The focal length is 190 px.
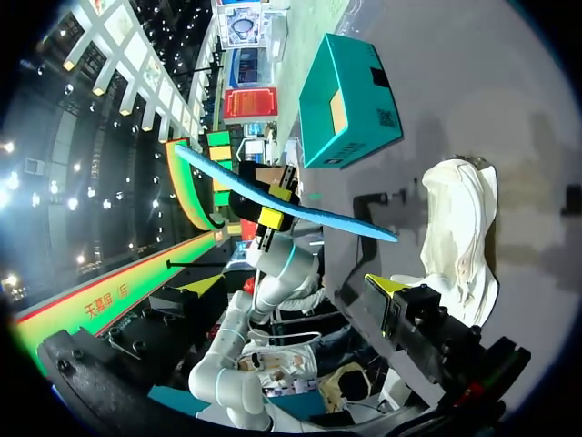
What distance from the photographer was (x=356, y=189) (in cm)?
60.9

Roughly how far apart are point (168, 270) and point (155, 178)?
137.38 inches

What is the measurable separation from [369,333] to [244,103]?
7802mm

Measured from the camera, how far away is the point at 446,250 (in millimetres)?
196

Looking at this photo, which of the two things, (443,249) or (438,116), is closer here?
(443,249)

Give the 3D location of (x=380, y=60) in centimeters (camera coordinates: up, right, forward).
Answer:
(38.2, 21.9, 34.9)

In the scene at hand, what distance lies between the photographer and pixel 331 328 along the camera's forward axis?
6.528 feet

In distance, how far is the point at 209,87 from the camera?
6.879m

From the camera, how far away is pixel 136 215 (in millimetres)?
4866

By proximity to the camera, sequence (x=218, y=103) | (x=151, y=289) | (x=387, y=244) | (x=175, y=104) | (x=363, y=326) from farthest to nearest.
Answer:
(x=218, y=103)
(x=175, y=104)
(x=151, y=289)
(x=363, y=326)
(x=387, y=244)

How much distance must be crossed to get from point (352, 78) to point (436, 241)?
354 mm

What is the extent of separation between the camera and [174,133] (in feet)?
20.977

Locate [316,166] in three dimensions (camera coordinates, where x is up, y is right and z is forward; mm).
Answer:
(152, 75, 661)

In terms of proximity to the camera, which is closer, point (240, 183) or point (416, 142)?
point (240, 183)

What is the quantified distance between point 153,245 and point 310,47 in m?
7.594

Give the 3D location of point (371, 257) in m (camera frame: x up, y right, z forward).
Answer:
(-0.141, 0.226, 0.530)

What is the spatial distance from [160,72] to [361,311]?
879.4cm

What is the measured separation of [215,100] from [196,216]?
5.094 metres

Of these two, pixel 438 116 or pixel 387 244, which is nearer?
pixel 438 116

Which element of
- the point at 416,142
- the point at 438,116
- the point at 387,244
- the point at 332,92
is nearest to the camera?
the point at 438,116

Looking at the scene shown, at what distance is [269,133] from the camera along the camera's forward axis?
23.624 ft

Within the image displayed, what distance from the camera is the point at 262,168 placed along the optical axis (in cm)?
491.3

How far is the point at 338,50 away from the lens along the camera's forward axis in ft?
1.082
